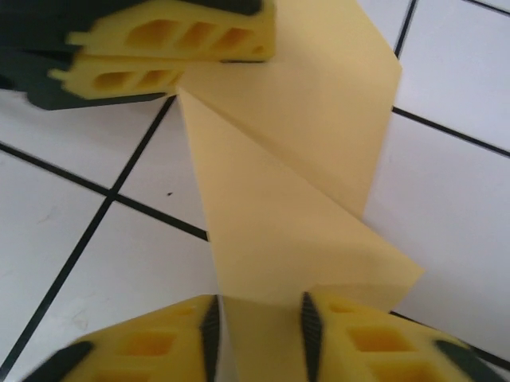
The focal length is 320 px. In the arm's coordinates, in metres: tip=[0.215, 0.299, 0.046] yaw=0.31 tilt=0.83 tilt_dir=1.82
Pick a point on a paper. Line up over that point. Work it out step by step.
Paper: at (304, 173)
Spot straight below the gripper: (258, 311)
Error right in the image ≈ 0.023 m
Error up in the image ≈ 0.058 m
Image right, in the arm's axes = (cos(yaw), sin(yaw)) = (cos(0.31), sin(0.31)) = (0.952, 0.305)
Image up, in the arm's axes = (-sin(yaw), cos(yaw)) = (-0.305, 0.952)
Move = error right × image right + error up × image up = 0.023 × (0.952, 0.305) + 0.058 × (-0.305, 0.952) = (0.004, 0.062) m
Target = tip + move = (0.215, 0.299) + (0.004, 0.062) = (0.219, 0.361) m
Distance to move = √(0.004² + 0.062²) = 0.062 m
Lined up already (within 0.02 m)? 0.062 ≥ 0.02, so no
